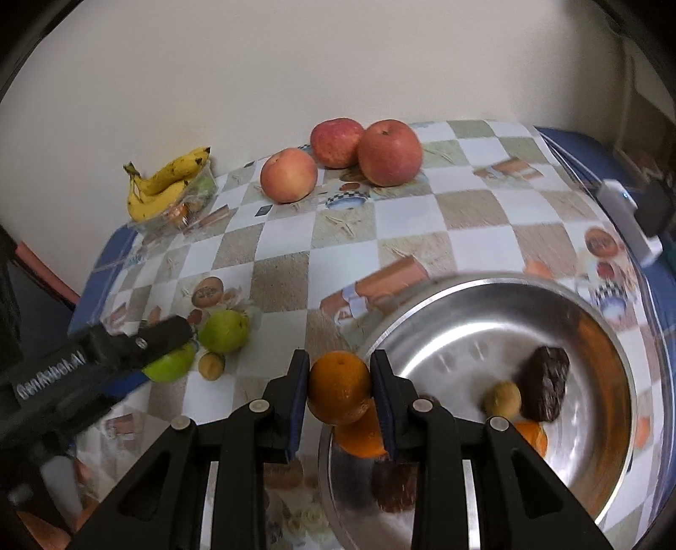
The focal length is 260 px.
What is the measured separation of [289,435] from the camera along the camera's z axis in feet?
0.220

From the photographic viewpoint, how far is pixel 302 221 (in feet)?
0.934

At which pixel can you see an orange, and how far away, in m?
(340, 387), 0.099 m

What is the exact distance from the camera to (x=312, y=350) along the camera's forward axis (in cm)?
21.0

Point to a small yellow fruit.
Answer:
[503,398]

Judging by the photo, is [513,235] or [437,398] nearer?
[437,398]

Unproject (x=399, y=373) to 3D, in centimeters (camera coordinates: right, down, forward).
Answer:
(4.5, 5.8, 17.3)

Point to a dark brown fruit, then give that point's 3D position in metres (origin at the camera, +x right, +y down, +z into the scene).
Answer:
[545, 383], at (0.133, 0.059, 0.118)

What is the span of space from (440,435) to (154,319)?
35.9 centimetres

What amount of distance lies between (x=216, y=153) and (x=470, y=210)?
440 mm

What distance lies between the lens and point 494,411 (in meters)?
0.131

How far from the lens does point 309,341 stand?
0.214 meters

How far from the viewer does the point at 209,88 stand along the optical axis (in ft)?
0.954

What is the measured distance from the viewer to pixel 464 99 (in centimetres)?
29.2

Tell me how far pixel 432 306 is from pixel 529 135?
0.350 metres

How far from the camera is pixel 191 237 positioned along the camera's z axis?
351mm

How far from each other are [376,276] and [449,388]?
11.0 centimetres

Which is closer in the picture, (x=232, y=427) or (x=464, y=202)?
(x=232, y=427)

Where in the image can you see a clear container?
(194, 199)

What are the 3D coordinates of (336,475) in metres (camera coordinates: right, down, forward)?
(0.000, 0.113, 0.130)

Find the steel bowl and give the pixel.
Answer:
(507, 281)

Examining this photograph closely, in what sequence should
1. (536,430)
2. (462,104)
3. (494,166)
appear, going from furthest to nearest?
1. (462,104)
2. (494,166)
3. (536,430)
